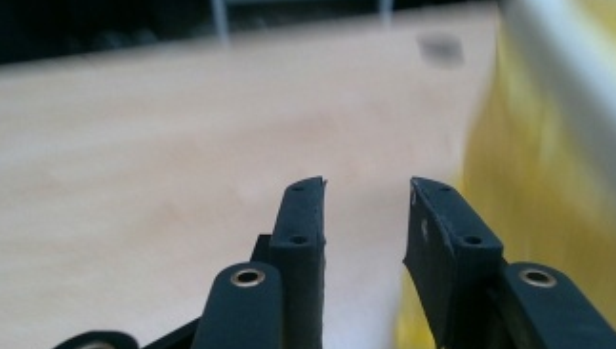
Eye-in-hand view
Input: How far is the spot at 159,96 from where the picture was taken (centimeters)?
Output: ~37.6 cm
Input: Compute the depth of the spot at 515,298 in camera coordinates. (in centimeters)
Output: ~6.2 cm
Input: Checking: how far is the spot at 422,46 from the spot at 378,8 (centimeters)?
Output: ~158.4 cm
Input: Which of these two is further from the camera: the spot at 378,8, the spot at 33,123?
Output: the spot at 378,8
